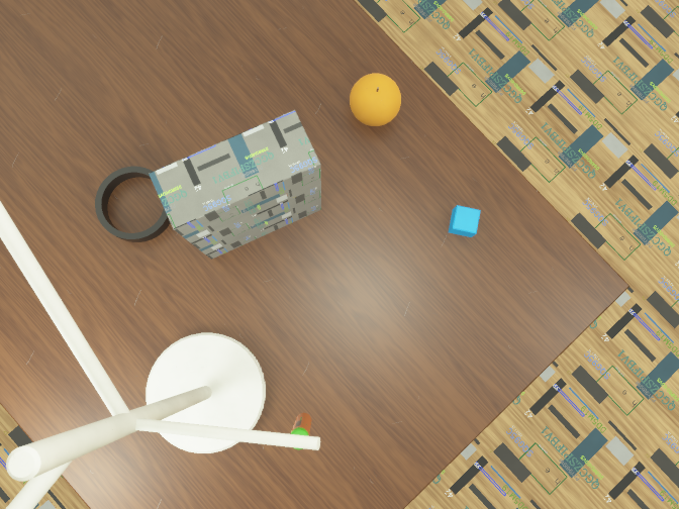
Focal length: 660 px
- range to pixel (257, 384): 0.79 metres.
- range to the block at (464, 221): 0.81 metres.
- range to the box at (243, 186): 0.62 metres.
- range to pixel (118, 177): 0.82 metres.
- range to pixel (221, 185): 0.62 metres.
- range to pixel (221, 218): 0.66 metres.
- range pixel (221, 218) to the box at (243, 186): 0.05 metres.
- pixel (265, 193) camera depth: 0.64 metres.
